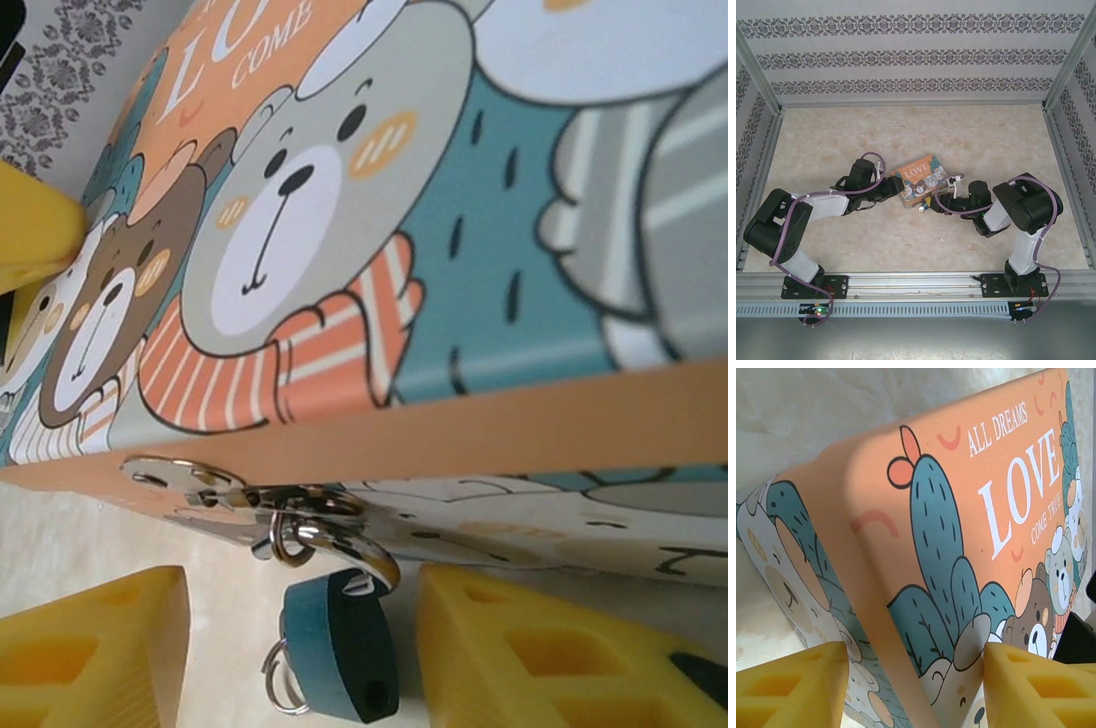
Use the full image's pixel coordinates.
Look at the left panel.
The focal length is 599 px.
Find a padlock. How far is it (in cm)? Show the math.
Position in the image: (338, 657)
Edges: (285, 657), (392, 640)
Span in the image = √((392 − 285)² + (657 − 640)²) = 108 px
Actual span ≈ 1.9 cm
Depth = focal length × actual span / span in the image = 599 × 1.9 / 108 = 10.5 cm
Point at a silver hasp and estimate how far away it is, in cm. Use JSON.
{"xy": [212, 483], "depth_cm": 7.5}
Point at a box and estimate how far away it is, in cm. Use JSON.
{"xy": [452, 228], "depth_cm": 4.2}
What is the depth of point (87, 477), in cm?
9.6
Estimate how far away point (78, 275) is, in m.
0.127
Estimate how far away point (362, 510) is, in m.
0.084
